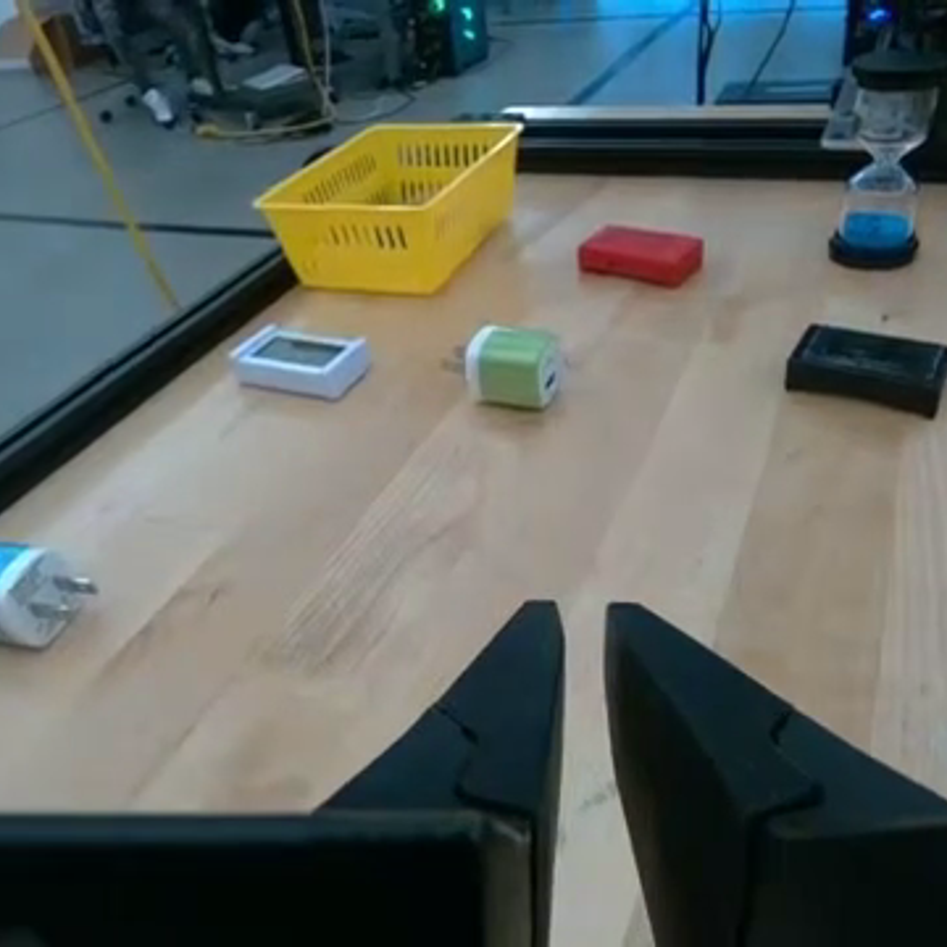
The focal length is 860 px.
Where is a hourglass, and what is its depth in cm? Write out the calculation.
Position in the image: (898, 74)
Edges: (875, 267), (904, 51)
Size in pixels = √((904 - 875)² + (267 - 51)²) = 218 px
Actual size ≈ 10.5 cm
Depth = focal length × actual size / size in pixels = 860 × 10.5 / 218 = 41.4 cm
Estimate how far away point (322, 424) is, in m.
0.391
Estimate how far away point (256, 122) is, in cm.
397.6
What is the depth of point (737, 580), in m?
0.282
